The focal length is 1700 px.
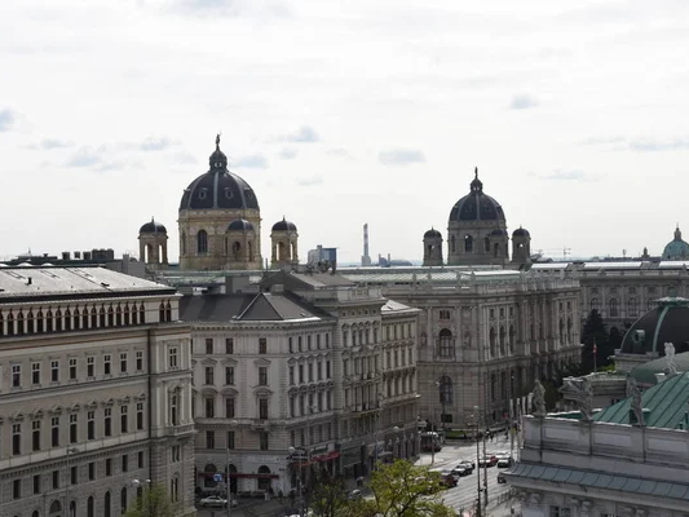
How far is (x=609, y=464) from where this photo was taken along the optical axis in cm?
7978

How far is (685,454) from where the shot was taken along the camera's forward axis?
252 feet

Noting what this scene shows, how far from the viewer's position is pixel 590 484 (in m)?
79.5

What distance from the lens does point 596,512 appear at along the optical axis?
79.8 metres

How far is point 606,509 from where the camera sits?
7935cm

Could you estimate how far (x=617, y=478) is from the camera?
259 feet

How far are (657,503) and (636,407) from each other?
4.74 metres

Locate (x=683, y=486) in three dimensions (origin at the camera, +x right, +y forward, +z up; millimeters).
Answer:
(15193, 76103, -10235)

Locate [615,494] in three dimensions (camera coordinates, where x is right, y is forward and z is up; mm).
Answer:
(12518, 78221, -10878)

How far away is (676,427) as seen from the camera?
79.2 meters

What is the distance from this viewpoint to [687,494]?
248 ft

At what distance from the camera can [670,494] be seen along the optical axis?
7598 cm

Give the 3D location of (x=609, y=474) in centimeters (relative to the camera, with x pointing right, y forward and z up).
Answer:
(1242, 7947, -1014)
